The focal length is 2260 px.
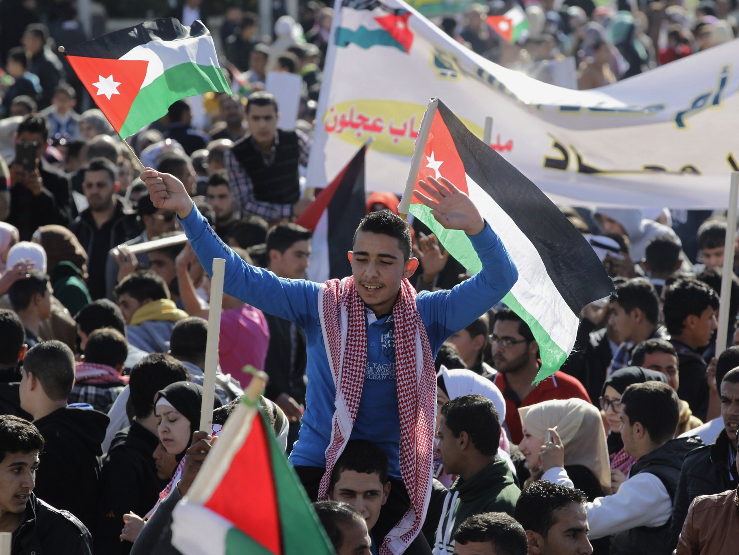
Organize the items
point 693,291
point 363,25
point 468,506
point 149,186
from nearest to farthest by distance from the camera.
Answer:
1. point 149,186
2. point 468,506
3. point 693,291
4. point 363,25

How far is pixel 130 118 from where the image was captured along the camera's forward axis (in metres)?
9.81

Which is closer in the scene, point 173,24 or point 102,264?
point 173,24

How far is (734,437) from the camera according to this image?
9.80 meters

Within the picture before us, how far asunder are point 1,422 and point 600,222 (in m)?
12.4

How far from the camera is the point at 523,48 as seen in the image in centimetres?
3926

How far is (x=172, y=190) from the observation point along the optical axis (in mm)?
8248

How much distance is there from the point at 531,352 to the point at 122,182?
35.5 feet

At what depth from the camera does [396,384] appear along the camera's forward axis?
844cm

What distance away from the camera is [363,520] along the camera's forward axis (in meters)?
7.50

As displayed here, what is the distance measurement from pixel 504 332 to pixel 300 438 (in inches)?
181

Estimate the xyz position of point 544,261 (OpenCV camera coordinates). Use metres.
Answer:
(0.79, -0.07, 10.16)

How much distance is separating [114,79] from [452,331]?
2.15 m

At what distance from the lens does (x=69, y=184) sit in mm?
20710

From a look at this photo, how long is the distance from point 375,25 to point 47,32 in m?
26.0

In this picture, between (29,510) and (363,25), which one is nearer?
(29,510)

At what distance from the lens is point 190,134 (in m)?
27.0

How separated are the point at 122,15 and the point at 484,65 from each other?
116 feet

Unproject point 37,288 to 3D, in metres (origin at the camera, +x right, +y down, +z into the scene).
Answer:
(-2.10, 0.07, 14.28)

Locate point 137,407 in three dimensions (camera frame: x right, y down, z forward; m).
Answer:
(-1.13, 0.63, 10.98)

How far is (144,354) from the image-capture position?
537 inches

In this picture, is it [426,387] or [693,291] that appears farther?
[693,291]

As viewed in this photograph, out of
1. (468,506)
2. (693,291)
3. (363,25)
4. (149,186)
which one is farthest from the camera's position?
(363,25)
